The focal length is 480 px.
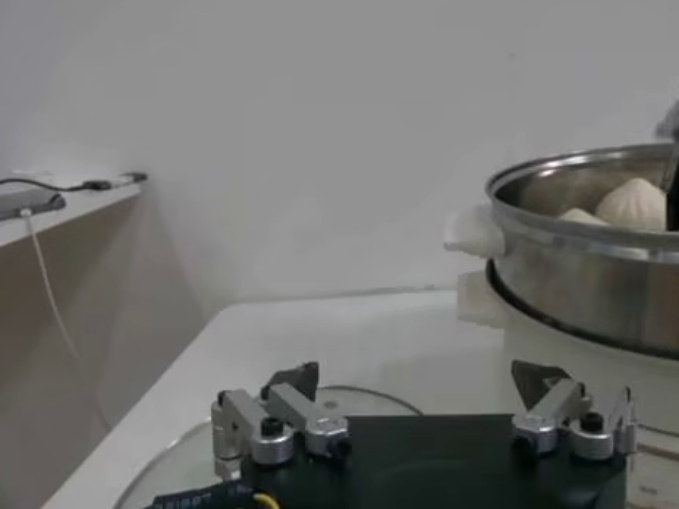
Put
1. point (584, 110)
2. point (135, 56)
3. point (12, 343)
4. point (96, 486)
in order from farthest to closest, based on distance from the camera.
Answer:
point (12, 343) → point (135, 56) → point (584, 110) → point (96, 486)

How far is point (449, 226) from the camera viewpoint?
0.375 m

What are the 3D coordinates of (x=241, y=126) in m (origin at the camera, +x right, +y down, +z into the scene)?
(-0.138, -0.182, 0.707)

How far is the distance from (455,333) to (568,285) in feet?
1.083

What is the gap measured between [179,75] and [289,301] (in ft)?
1.184

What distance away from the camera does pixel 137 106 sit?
2.384ft

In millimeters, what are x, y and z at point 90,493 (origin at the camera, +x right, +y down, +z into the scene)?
(-217, 210, 444)

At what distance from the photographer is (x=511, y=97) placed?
62.1 centimetres

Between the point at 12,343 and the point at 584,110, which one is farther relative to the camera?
the point at 12,343

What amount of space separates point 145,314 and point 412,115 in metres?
0.542

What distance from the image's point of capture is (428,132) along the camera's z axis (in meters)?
0.659

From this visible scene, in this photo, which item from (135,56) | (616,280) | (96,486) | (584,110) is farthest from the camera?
(135,56)

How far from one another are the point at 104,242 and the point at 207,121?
269 millimetres

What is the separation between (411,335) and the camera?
0.614m

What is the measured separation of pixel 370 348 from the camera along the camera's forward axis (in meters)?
0.599

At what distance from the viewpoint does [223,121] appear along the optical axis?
2.327 feet

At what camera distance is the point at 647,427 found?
274mm

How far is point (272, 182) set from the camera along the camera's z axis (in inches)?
28.61

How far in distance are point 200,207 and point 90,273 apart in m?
0.230

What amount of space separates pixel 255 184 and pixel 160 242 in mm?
188

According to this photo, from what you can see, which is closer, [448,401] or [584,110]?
[448,401]

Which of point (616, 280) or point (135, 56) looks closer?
point (616, 280)

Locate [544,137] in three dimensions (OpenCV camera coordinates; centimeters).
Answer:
(28.0, -16.0, 62.9)
